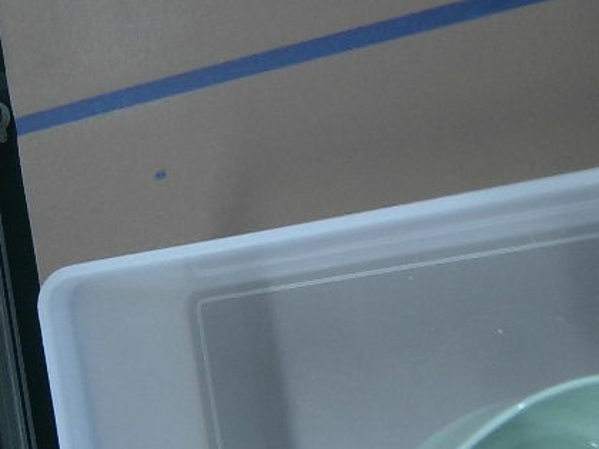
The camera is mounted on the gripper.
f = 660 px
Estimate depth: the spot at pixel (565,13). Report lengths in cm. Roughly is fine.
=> roughly 30 centimeters
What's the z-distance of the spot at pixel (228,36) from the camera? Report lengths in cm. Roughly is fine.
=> roughly 34 centimeters
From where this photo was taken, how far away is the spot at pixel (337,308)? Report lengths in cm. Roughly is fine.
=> roughly 31 centimeters
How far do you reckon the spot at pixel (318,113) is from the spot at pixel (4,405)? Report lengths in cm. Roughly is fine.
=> roughly 107 centimeters
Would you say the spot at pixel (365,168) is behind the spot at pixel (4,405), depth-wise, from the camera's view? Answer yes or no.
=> no
